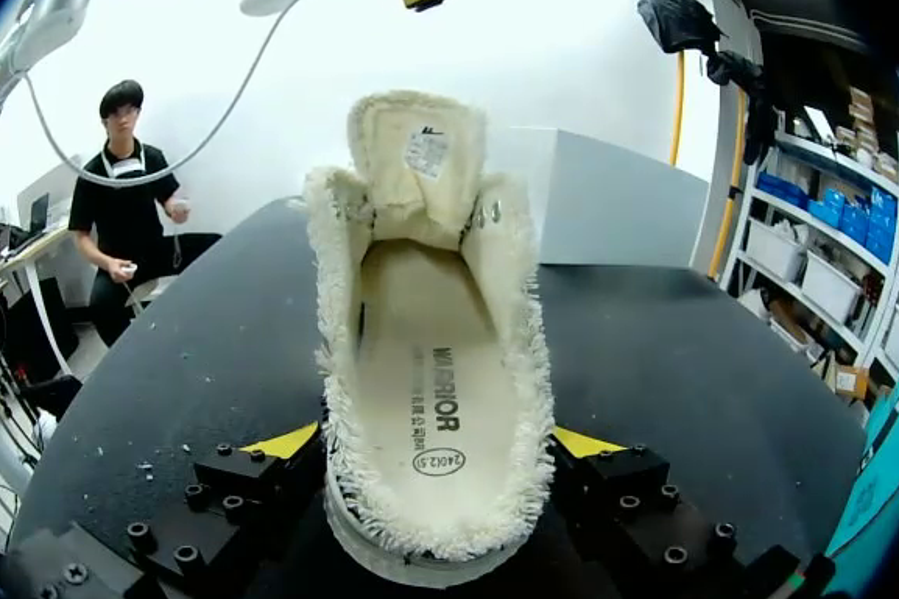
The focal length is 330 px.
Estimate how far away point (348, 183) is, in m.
0.135
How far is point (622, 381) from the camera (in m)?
0.173
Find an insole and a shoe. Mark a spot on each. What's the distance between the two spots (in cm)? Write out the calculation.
Insole: pixel (438, 412), depth ≈ 12.2 cm
Shoe: pixel (435, 350), depth ≈ 14.9 cm
Offset in the image plane ≈ 2.1 cm
Depth offset = 14.9 - 12.2 = 2.7 cm
Straight-line distance = sqrt(offset in the image plane^2 + depth offset^2) = sqrt(2.1^2 + 2.7^2) = 3.4 cm
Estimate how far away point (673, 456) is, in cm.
12.1
